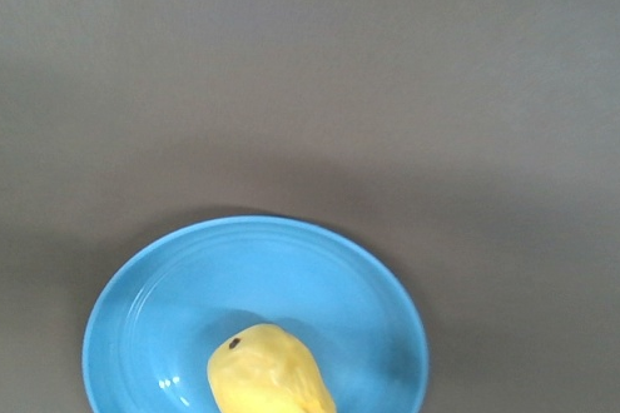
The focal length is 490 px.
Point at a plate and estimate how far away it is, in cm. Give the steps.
Position in the image: (214, 278)
Opposite edges: (83, 361), (427, 361)
Size in the image = 427 − 83 = 344 px
Physical size ≈ 19.6 cm
Distance from the camera = focal length × physical size ÷ size in the image = 490 × 19.6 ÷ 344 = 27.9 cm
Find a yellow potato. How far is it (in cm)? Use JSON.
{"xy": [276, 403], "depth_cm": 25.6}
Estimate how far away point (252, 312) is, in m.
0.288
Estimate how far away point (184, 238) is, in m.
0.258
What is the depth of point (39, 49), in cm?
23.5
